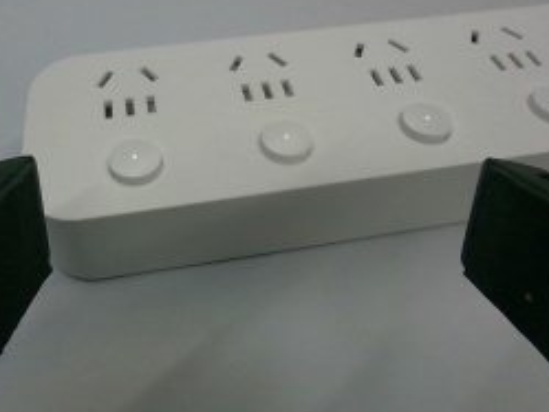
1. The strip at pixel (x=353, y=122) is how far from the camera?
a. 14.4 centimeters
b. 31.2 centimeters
a. 14.4 centimeters
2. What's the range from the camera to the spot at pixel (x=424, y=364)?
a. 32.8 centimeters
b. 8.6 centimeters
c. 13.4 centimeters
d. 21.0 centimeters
c. 13.4 centimeters
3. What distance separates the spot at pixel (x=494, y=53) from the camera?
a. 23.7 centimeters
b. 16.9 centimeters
b. 16.9 centimeters
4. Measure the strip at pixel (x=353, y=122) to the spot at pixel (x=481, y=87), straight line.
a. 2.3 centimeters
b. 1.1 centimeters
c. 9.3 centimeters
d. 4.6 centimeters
d. 4.6 centimeters
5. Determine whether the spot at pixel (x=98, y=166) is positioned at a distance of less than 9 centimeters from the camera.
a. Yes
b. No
b. No
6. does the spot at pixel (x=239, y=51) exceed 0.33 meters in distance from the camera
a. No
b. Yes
a. No
